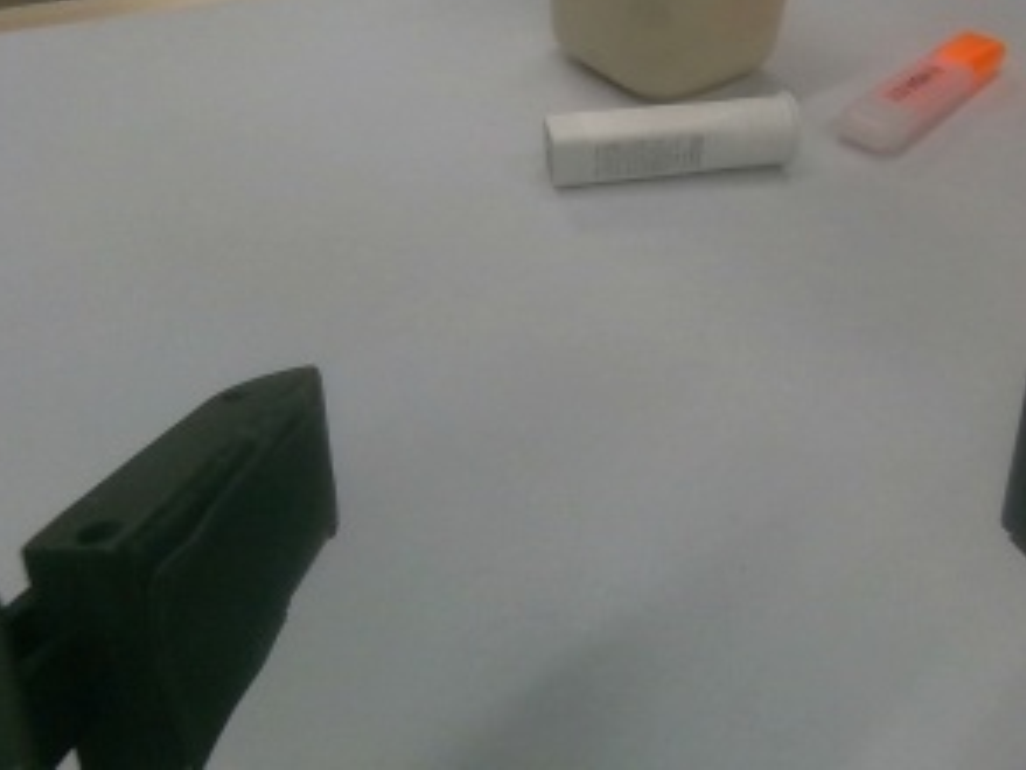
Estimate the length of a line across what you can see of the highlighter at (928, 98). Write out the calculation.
Real size ~ 2.6 cm
Edges: (907, 66), (940, 116)
Size in pixels = sqrt((940 - 907)**2 + (116 - 66)**2) = 60 px
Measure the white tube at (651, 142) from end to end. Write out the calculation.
Real size ~ 8.8 cm
Edges: (547, 151), (795, 130)
Size in pixels = sqrt((795 - 547)**2 + (151 - 130)**2) = 249 px
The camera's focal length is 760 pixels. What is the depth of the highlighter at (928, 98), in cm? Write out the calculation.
Depth = focal length * real size / size in pixels = 760 * 2.6 / 60 = 32.9 cm
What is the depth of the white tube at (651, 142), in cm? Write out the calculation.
Depth = focal length * real size / size in pixels = 760 * 8.8 / 249 = 26.9 cm
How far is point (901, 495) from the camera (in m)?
0.179
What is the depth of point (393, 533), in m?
0.167
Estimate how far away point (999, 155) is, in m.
0.295
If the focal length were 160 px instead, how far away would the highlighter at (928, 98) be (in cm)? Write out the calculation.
Depth = focal length * real size / size in pixels = 160 * 2.6 / 60 = 6.9 cm
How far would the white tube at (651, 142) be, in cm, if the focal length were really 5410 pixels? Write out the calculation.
Depth = focal length * real size / size in pixels = 5410 * 8.8 / 249 = 191.2 cm
